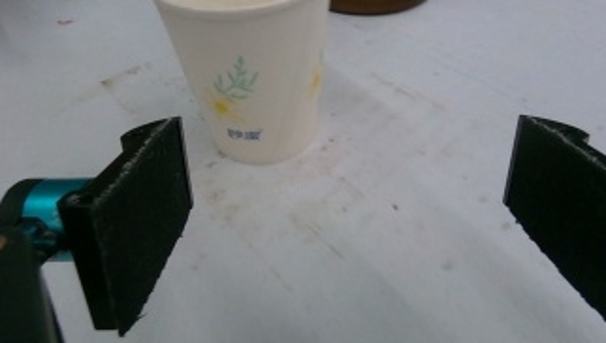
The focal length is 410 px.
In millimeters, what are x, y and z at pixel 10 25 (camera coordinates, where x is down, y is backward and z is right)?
(-103, -290, -206)

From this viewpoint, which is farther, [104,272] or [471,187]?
[471,187]

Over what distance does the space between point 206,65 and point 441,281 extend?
0.12 metres

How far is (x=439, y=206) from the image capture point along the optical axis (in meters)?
0.17

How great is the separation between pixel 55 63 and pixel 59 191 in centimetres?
21.7

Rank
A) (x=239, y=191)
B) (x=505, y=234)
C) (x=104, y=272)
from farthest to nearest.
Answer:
(x=239, y=191)
(x=505, y=234)
(x=104, y=272)

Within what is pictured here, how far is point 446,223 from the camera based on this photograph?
0.17 m

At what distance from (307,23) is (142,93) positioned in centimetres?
12.8

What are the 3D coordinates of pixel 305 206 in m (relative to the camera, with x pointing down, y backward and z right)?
(0.015, -0.174, 0.001)

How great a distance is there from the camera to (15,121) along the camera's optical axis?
0.721ft

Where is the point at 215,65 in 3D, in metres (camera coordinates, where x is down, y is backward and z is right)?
(-0.038, -0.147, -0.031)

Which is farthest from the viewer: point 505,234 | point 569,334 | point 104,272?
point 505,234

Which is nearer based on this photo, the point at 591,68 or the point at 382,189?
the point at 382,189

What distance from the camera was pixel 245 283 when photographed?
0.500ft

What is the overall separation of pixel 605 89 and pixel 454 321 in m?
0.17

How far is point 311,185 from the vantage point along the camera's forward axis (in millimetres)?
182

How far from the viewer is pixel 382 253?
0.16m

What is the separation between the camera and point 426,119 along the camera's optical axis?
208 mm

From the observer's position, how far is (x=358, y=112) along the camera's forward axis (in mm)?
214

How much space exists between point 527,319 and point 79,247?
0.457 ft

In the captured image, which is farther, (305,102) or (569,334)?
(305,102)

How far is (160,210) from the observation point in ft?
0.30

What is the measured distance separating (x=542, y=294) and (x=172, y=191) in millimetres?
132
